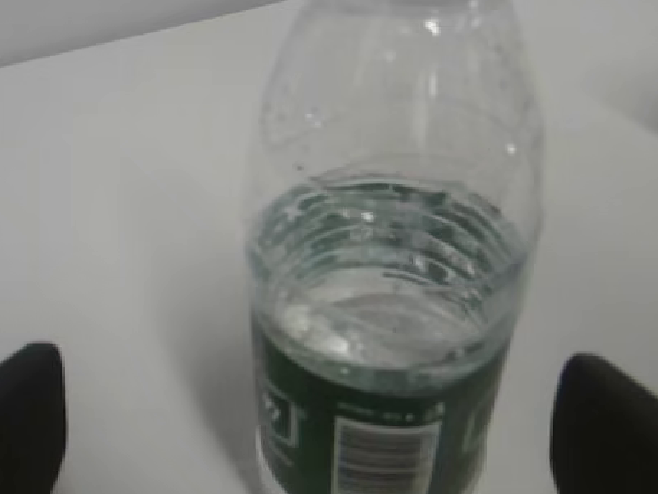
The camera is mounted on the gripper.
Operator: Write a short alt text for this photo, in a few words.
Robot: Clear bottle between two dark gripper fingers
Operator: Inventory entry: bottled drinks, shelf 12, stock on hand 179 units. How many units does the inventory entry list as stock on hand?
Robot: 179 units
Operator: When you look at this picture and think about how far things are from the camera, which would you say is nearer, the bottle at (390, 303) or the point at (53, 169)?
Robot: the bottle at (390, 303)
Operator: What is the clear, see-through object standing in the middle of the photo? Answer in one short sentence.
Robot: It is a plastic bottle.
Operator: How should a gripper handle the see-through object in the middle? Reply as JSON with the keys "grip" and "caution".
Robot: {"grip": "close evenly on both sides of the body", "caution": "squeeze gently so the thin wall does not buckle, and keep it upright"}
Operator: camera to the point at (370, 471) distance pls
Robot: 152 millimeters
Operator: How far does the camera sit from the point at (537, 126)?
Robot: 350 millimeters
